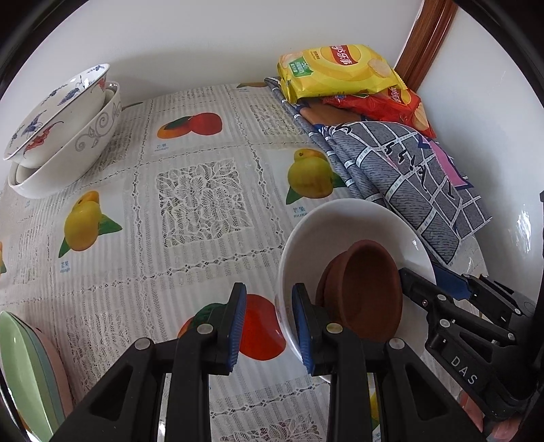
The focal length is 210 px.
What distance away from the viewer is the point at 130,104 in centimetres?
24.6

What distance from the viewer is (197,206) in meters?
0.180

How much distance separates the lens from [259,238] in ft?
0.578

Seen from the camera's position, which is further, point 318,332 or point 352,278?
point 352,278

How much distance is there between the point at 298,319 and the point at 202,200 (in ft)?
0.452

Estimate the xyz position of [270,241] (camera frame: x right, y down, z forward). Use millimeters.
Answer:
(1, 4, 177)

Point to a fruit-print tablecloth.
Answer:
(190, 204)

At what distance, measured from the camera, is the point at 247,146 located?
216 mm

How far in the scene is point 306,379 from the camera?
5.26 inches

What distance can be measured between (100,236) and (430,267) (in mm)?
285

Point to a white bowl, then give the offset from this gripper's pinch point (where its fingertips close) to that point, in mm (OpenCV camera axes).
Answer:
(343,228), offset (53, -41, 10)

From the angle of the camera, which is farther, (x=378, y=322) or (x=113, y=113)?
(x=113, y=113)

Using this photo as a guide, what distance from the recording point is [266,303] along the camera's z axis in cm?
15.5

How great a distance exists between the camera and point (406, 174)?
0.199m

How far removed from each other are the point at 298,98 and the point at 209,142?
0.522ft

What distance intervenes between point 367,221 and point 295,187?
0.087 metres

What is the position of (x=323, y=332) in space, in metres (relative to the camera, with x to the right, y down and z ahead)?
(0.022, 0.038, 0.075)

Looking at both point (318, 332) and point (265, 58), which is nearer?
point (318, 332)

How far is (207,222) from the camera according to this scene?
175 mm
